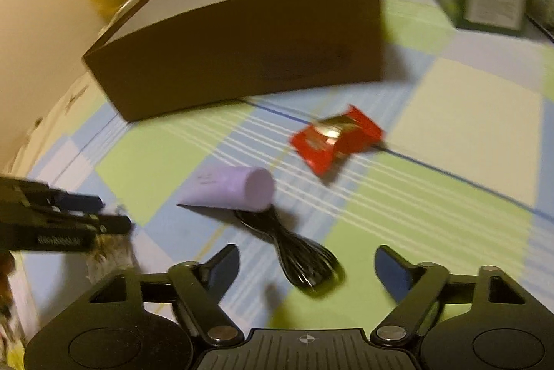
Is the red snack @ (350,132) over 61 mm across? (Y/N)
N
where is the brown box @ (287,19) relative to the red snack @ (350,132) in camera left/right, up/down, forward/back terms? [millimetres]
Left 55 mm / up 109 mm / forward 3 mm
